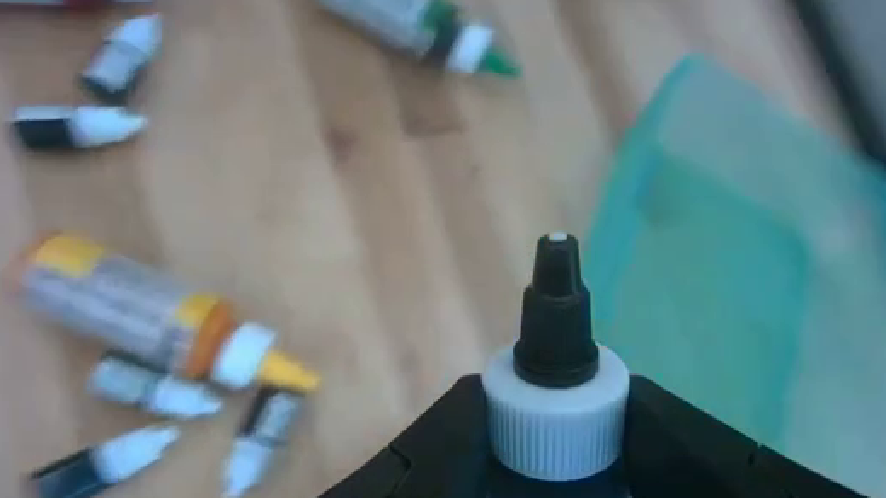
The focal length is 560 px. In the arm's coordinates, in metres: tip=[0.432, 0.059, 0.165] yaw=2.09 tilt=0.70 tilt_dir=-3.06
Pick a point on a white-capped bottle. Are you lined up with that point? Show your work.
White-capped bottle: pixel (554, 439)
Spot straight below the gripper: (554, 396)
Gap right in the picture ~ -0.006 m
Gap up in the picture ~ -0.009 m
Picture right, in the arm's axes = (cos(yaw), sin(yaw)) = (cos(2.09), sin(2.09)) = (-0.496, 0.868)
Picture up, in the arm's axes = (-sin(yaw), cos(yaw)) = (-0.868, -0.496)
Move = gap right * picture right + gap up * picture up = -0.006 * (-0.496, 0.868) + (-0.009) * (-0.868, -0.496) = (0.011, -0.001) m
Goal = tip + move = (0.432, 0.059) + (0.011, -0.001) = (0.443, 0.058) m
Distance to move = sqrt(0.011**2 + (-0.001)**2) = 0.011 m
Lined up (within 0.02 m)? 0.011 < 0.02, so yes
